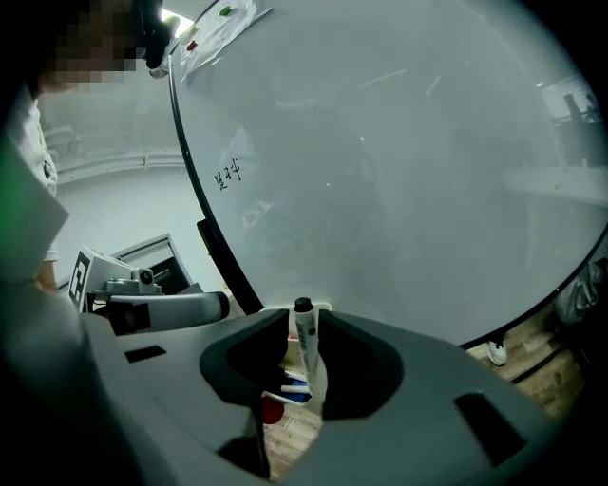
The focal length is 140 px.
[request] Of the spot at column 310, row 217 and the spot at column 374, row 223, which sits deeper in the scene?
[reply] The spot at column 310, row 217.
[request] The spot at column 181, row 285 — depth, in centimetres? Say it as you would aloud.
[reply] One hundred sixty-one centimetres.
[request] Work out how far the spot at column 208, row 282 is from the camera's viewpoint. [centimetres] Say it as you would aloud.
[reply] One hundred eighty-one centimetres.
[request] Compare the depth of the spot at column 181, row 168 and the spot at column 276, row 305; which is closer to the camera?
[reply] The spot at column 276, row 305.
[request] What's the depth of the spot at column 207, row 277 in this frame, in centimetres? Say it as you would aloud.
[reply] One hundred eighty-three centimetres.
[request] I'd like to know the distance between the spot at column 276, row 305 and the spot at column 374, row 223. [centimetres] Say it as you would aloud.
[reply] Seventeen centimetres.
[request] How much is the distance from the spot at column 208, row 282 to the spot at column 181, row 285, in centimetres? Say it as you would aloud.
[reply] Thirty-nine centimetres.
